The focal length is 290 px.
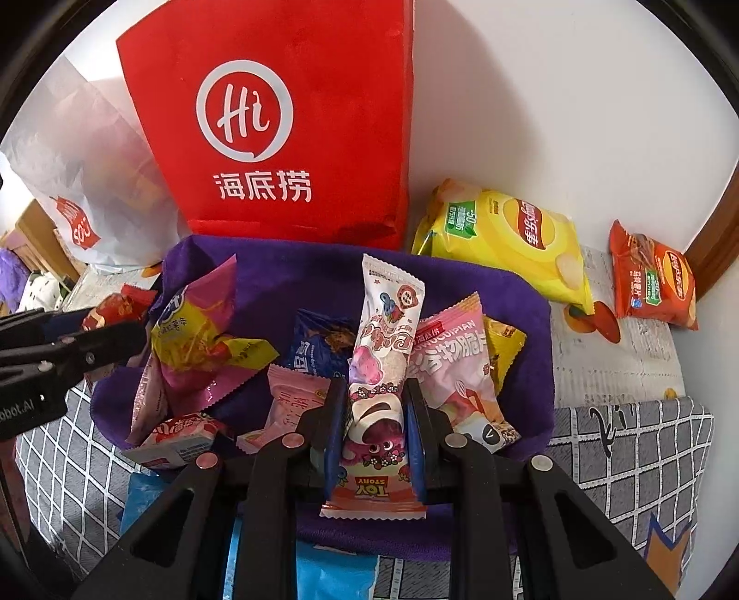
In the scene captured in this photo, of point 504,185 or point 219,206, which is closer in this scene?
point 219,206

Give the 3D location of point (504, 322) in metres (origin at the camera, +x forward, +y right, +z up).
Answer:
(0.205, 0.100, -0.007)

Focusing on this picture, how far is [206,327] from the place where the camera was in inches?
6.20

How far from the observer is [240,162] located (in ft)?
0.59

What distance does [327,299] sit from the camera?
0.23 metres

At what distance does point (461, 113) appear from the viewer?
211mm

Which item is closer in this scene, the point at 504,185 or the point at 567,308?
the point at 567,308

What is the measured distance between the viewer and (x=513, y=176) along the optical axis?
10.00 inches

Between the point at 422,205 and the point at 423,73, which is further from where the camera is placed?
the point at 422,205

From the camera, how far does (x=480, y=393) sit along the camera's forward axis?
5.10 inches

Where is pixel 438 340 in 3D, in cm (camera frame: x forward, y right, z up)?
(13.2, 3.0, -1.3)

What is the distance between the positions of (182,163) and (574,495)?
1.029ft

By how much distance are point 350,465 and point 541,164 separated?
31.4 centimetres

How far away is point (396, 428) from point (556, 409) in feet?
0.52

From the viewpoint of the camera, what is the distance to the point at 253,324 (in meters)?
0.22

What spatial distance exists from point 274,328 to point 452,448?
0.599 ft

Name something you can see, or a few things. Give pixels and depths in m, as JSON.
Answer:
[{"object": "pink-and-white bar", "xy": [386, 351], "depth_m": 0.119}]

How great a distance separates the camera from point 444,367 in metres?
0.13
